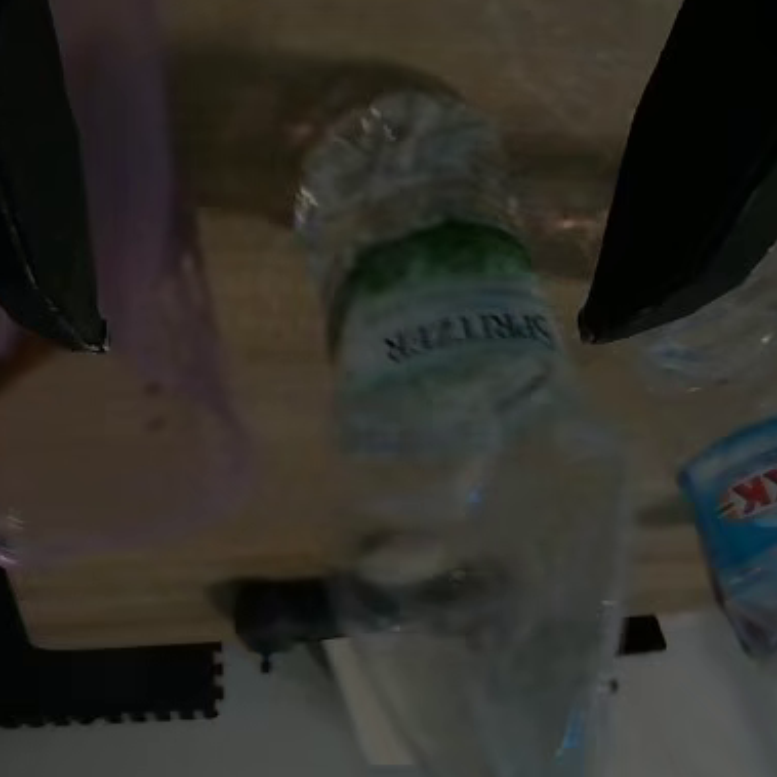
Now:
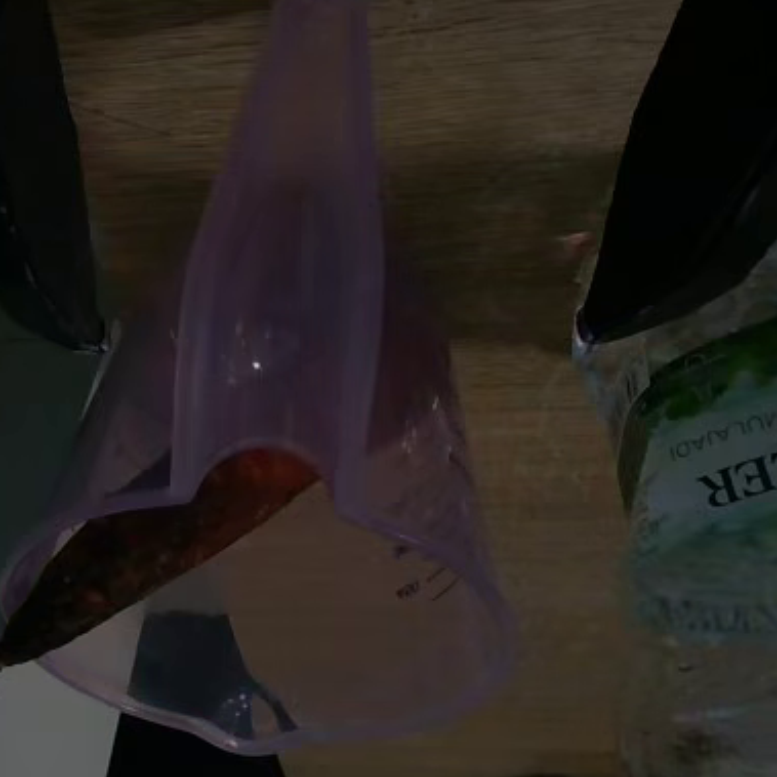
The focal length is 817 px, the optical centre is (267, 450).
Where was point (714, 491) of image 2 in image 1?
[392, 349]
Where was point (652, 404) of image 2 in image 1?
[354, 279]
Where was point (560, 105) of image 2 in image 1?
[299, 16]
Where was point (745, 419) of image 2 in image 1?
[416, 296]
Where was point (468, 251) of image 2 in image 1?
[214, 130]
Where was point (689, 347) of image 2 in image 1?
[383, 237]
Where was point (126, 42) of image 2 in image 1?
out of view
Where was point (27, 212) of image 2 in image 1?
on the gripper
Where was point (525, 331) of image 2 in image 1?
[257, 203]
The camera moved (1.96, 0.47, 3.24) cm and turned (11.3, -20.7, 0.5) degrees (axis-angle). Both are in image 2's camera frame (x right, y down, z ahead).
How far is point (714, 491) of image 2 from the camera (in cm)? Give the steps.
Match in image 1: (392, 349)
Lens distortion: small
Without the rotation = (392, 349) rotated by (-11.3, 20.7, -0.5) degrees = (726, 507)
Shift in y = 507 - 491 = 16 px
Pixels from centre = 507 - 450 = 57 px
Depth = (focal length * move down - pixels from centre * move ahead) / shift = (817 * 0.47 - 57 * 3.24) / 16 = (383.99 - 184.68) / 16 = 199.31 / 16 = 12.5 cm
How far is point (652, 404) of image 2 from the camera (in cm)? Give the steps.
Match in image 1: (354, 279)
Lens distortion: small
Without the rotation = (354, 279) rotated by (-11.3, 20.7, -0.5) degrees = (673, 432)
Shift in y = 432 - 404 = 28 px
Pixels from centre = 432 - 450 = -18 px
Depth = (focal length * move down - pixels from centre * move ahead) / shift = (817 * 0.47 - (-18) * 3.24) / 28 = (383.99 - (-58.32)) / 28 = 442.31 / 28 = 15.8 cm
